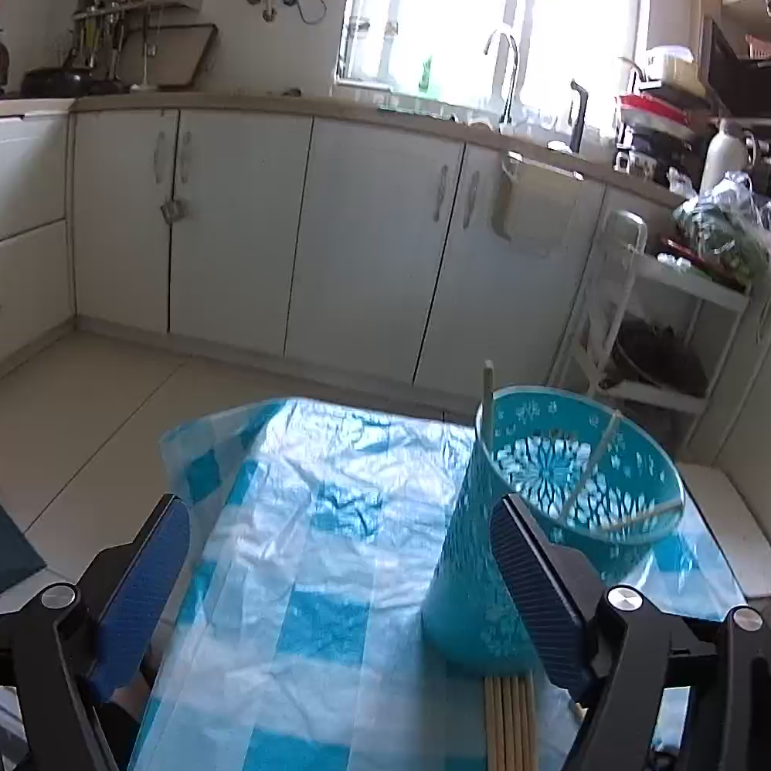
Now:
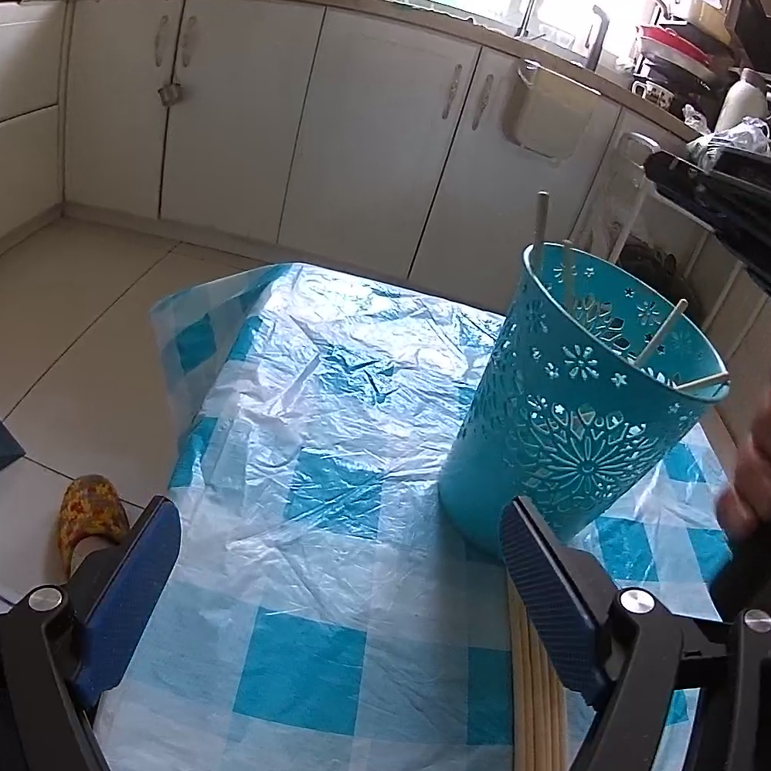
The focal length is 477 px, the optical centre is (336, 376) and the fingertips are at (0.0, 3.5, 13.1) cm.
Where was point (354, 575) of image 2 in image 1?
[340, 698]
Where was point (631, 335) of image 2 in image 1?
[599, 461]
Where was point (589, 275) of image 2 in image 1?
[553, 411]
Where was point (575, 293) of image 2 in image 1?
[541, 429]
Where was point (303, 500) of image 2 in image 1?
[294, 633]
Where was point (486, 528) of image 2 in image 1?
[463, 648]
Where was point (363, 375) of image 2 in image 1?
[353, 511]
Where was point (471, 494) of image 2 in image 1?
[446, 623]
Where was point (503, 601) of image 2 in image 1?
[480, 714]
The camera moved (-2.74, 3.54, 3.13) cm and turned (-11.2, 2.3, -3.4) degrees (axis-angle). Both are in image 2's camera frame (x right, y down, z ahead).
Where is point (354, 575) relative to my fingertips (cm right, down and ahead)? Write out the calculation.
In image 1: (340, 698)
Lens distortion: too large to triangulate
Estimated depth ≈ 23.6 cm
Right of the camera ≈ 1.0 cm
Down from the camera ≈ 10.5 cm
Offset = (right, down, depth) − fingertips = (1.0, 10.5, 23.6) − (0.0, 3.5, 13.1) = (1.0, 7.0, 10.5) cm
Between the fingers? no
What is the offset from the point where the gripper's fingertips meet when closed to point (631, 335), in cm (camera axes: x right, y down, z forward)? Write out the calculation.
In image 1: (599, 461)
Lens distortion: too large to triangulate
Estimated depth ≈ 26.1 cm
Right of the camera ≈ 18.8 cm
Down from the camera ≈ -2.6 cm
Offset = (right, down, depth) − fingertips = (18.8, -2.6, 26.1) − (0.0, 3.5, 13.1) = (18.8, -6.1, 13.0) cm
Between the fingers? no
